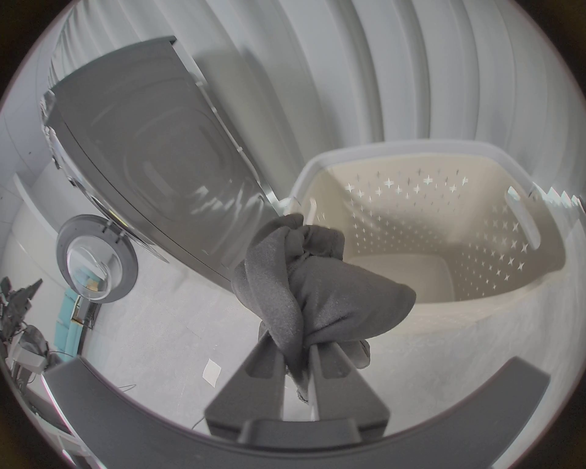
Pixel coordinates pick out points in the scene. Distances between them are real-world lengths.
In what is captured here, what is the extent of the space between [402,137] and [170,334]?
51.71 inches

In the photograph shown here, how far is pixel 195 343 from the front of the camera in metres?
0.52

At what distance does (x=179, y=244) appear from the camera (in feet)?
1.08

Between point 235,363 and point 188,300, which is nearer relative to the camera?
point 235,363

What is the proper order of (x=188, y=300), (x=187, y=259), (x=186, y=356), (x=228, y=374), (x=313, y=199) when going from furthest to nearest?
(x=188, y=300), (x=186, y=356), (x=228, y=374), (x=187, y=259), (x=313, y=199)

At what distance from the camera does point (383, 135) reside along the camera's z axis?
0.48m

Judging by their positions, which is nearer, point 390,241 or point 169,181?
point 169,181

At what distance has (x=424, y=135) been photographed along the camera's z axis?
38.3 centimetres

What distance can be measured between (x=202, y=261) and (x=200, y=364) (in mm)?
454

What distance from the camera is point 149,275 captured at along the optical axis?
3.401ft

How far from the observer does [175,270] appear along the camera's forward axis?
0.89 meters

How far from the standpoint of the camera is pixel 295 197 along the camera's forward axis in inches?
9.03

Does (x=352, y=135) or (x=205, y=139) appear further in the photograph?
(x=352, y=135)

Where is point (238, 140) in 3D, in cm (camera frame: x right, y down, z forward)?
(-20.7, -35.5, 53.1)

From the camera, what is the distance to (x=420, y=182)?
248 millimetres

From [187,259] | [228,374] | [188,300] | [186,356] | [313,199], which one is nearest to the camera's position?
[313,199]

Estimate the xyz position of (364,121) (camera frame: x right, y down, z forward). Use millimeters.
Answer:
(237, -377, 434)

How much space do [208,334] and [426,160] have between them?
33.37 inches

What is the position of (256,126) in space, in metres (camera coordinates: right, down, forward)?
(-0.150, -0.430, 0.556)

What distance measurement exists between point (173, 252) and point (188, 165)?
21.9 cm

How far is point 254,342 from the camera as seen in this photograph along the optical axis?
17.86 inches

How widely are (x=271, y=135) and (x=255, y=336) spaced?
76.5 centimetres

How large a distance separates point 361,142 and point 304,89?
275 millimetres
